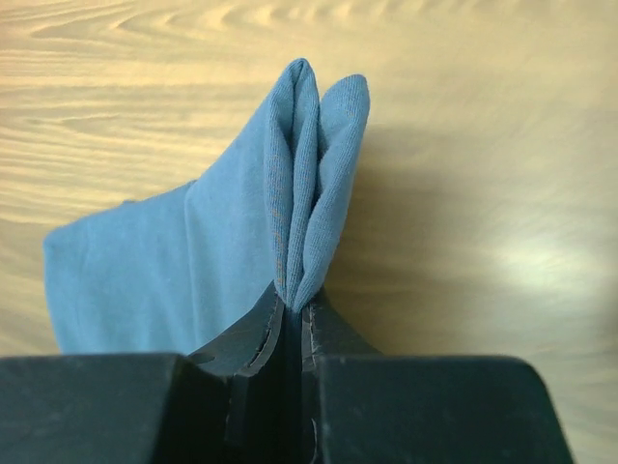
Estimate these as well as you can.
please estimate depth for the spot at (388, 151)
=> Maybe 0.212 metres.
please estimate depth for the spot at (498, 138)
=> Maybe 0.194 metres.
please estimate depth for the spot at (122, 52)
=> Maybe 0.285 metres.
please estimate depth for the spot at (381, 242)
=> Maybe 0.211 metres.
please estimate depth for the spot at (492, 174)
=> Maybe 0.194 metres.
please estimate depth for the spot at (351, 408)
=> Maybe 0.031 metres.
